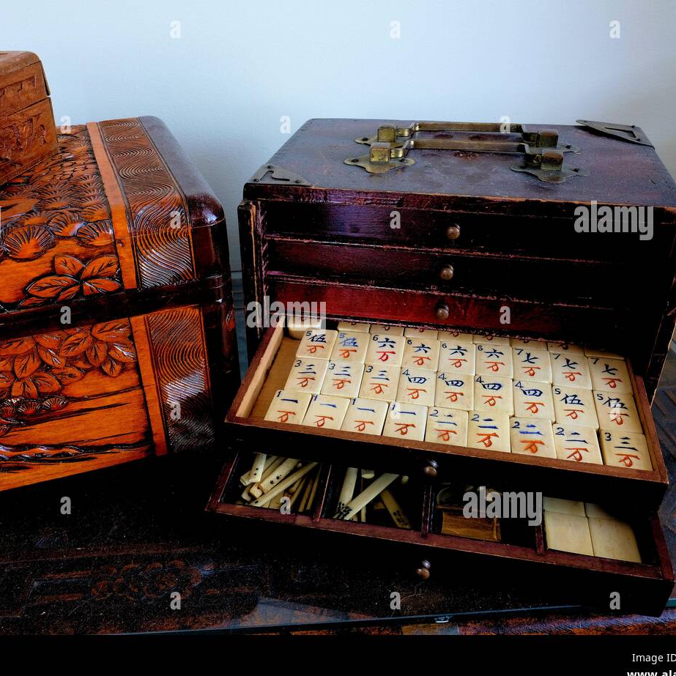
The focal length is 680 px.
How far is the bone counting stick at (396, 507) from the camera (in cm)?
41.2
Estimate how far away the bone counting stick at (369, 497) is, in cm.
40.7
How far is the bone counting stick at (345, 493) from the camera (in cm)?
41.0
